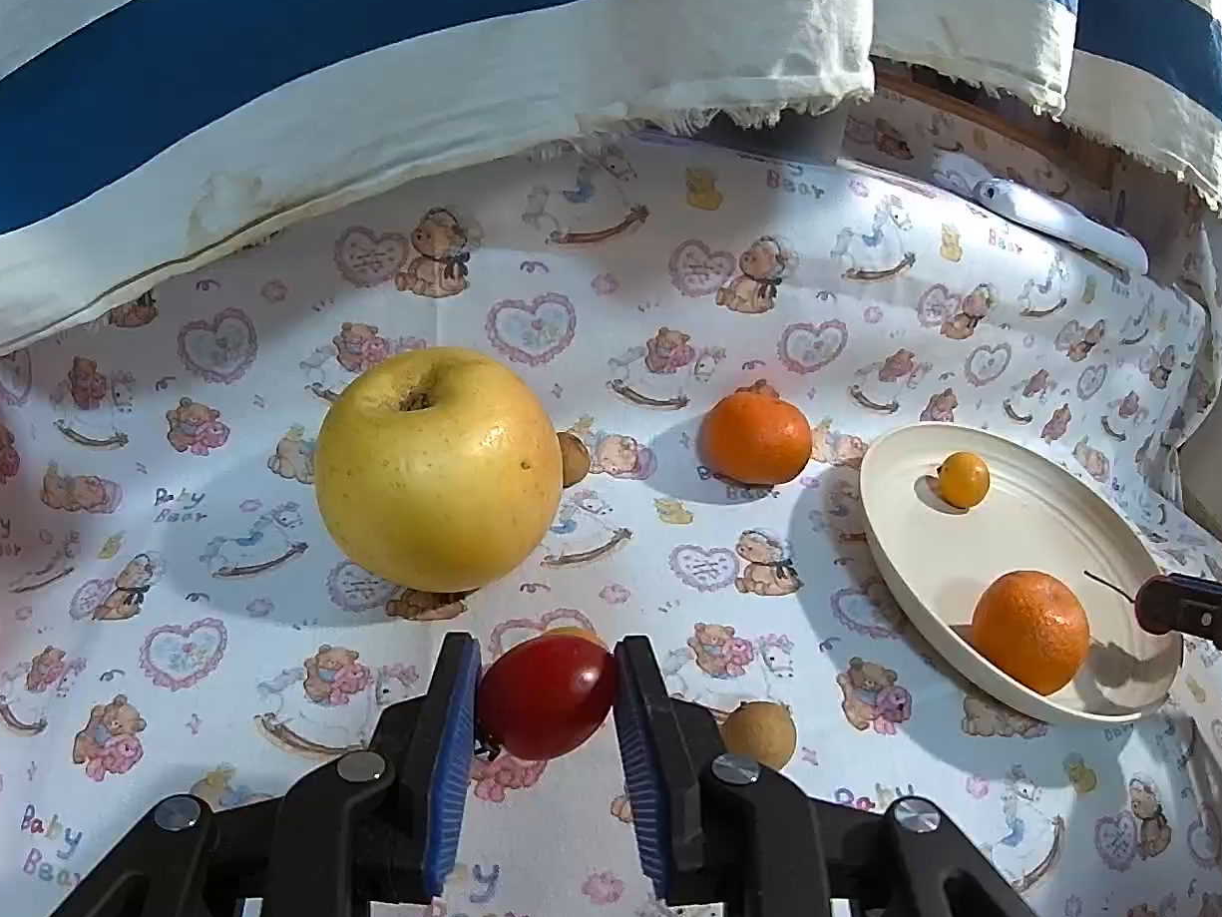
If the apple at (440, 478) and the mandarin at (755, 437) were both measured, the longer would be the apple.
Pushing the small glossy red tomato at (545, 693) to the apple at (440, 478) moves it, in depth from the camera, farther
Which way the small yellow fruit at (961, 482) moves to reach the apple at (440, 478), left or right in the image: left.
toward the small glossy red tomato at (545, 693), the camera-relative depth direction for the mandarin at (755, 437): closer
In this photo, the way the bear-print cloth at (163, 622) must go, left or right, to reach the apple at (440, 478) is right.
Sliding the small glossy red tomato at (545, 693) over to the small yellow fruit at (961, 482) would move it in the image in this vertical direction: up.
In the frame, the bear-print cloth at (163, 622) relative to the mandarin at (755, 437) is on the left.
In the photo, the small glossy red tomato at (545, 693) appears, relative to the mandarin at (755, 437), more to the left.
